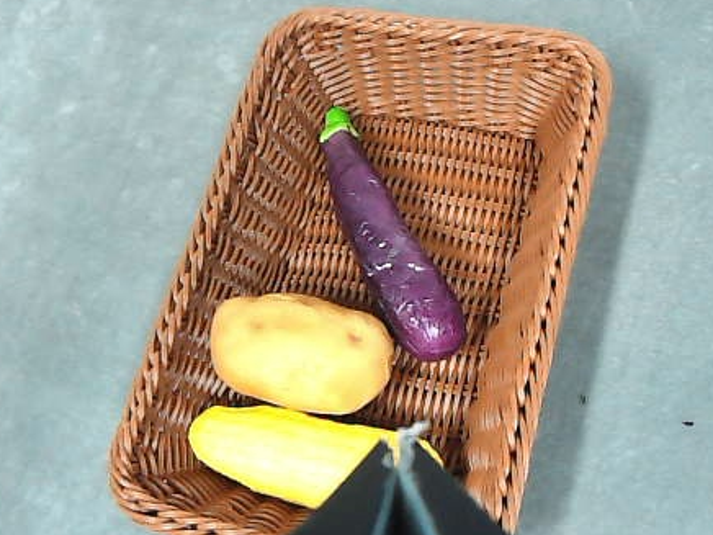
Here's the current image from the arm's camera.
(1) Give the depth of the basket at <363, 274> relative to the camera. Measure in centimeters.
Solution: 38.5
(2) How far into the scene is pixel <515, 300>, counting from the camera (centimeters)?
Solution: 37.1
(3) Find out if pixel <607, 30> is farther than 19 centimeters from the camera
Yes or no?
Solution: yes
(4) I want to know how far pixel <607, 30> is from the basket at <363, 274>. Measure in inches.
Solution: 8.8
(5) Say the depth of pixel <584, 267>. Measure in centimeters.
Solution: 40.5
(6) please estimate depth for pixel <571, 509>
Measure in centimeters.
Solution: 36.1
